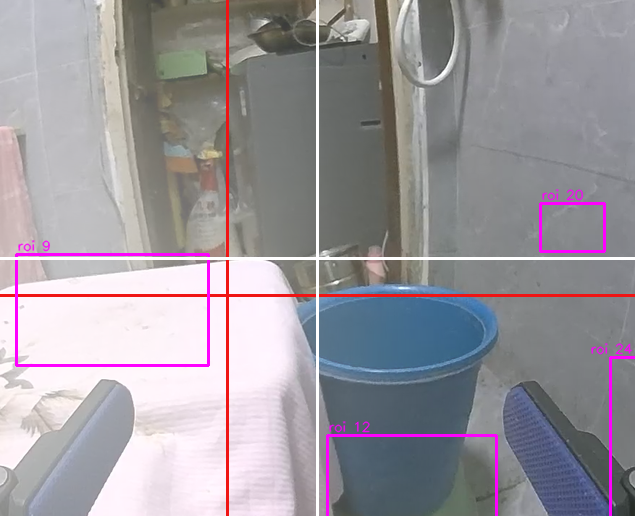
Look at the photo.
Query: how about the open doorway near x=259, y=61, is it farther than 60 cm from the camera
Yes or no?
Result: Yes.
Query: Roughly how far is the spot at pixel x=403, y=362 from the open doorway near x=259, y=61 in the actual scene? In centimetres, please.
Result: 102.7 cm.
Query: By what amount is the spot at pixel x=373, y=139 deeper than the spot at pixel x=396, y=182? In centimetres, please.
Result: 28.9 cm.
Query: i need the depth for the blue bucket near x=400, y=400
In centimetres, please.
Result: 44.7 cm.
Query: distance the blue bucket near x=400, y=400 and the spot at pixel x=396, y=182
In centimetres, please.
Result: 82.0 cm.
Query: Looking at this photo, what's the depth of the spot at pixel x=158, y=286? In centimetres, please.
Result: 55.1 cm.
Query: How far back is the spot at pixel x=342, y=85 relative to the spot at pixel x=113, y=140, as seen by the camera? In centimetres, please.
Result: 46.2 cm.
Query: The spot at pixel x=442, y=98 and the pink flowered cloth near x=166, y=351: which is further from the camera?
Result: The spot at pixel x=442, y=98.
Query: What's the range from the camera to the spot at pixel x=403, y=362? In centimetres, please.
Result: 68.5 cm.
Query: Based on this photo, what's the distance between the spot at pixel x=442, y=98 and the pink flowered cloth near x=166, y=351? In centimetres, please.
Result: 95.3 cm.
